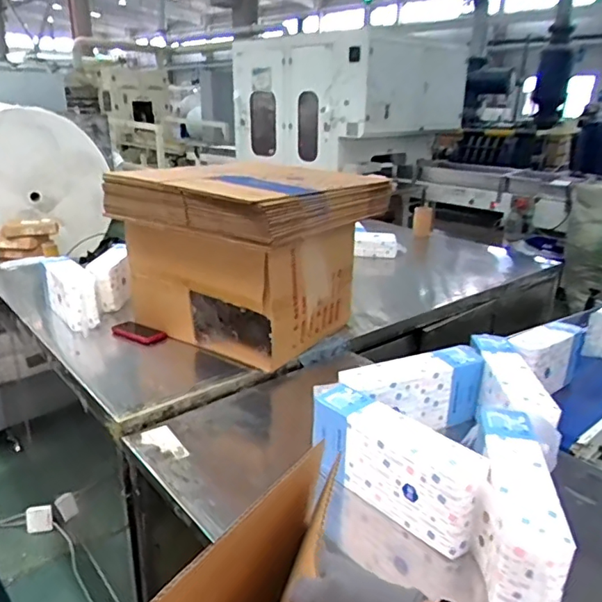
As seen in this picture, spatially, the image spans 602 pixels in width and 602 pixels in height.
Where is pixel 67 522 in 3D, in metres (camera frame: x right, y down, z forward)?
(-0.822, 0.778, 1.838)

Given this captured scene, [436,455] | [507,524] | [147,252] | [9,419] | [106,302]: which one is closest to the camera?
[507,524]

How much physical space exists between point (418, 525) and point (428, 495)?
72 mm

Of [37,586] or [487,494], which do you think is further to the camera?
[37,586]

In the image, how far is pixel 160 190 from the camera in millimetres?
1286

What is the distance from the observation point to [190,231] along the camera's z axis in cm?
127.8

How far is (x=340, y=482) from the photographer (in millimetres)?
1014

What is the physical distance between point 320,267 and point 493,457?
0.72 meters

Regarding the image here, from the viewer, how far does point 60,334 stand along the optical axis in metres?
1.68

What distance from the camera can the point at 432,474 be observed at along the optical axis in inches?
32.93

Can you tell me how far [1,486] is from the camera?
2045mm

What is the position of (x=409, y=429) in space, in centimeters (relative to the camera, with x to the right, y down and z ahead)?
(19.0, 22.7, 92.1)

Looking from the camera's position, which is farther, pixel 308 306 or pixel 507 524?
pixel 308 306

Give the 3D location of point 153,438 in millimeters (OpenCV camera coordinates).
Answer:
(-319, 297, 1131)

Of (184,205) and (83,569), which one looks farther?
(83,569)

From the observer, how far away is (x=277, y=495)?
1.706 ft

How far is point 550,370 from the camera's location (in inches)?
54.21

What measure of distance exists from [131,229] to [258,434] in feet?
2.12

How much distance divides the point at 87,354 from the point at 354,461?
0.93m

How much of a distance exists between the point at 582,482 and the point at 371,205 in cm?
84.6

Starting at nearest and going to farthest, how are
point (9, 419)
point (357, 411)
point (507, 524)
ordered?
1. point (507, 524)
2. point (357, 411)
3. point (9, 419)

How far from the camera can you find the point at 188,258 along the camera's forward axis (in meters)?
1.33

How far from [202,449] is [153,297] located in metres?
0.57
